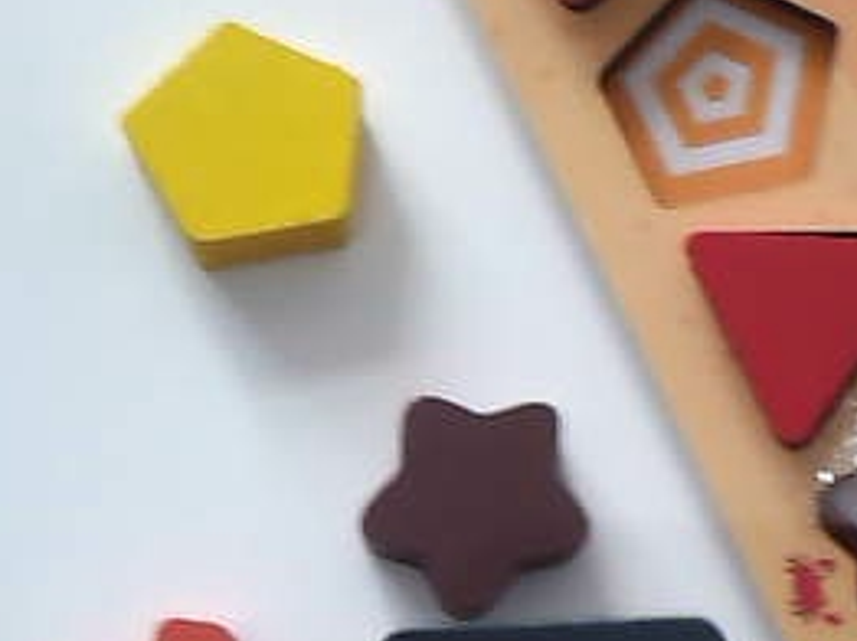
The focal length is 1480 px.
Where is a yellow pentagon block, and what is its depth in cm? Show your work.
Location: (243, 138)
Endpoints: (203, 43), (323, 246)
Apparent size = √((323 - 203)² + (246 - 43)²) = 236 px
Actual size ≈ 3.5 cm
Depth = focal length · actual size / apparent size = 1480 · 3.5 / 236 = 21.9 cm
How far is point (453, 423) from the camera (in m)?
0.225
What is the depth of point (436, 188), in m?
0.245
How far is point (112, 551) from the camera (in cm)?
24.1
